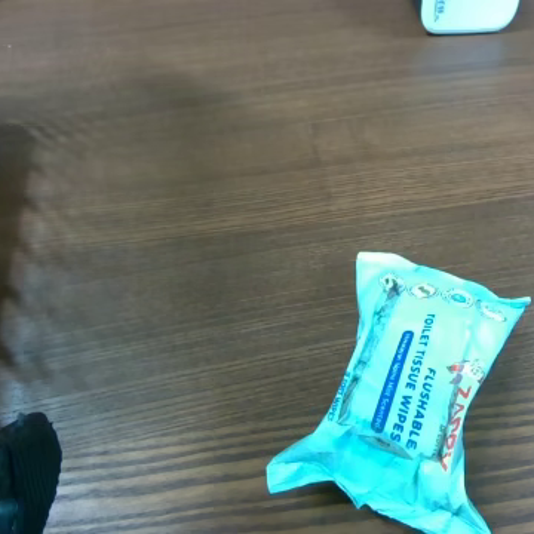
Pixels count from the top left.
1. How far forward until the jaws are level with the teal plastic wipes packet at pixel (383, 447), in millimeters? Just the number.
55
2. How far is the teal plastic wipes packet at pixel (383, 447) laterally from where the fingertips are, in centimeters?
3 right
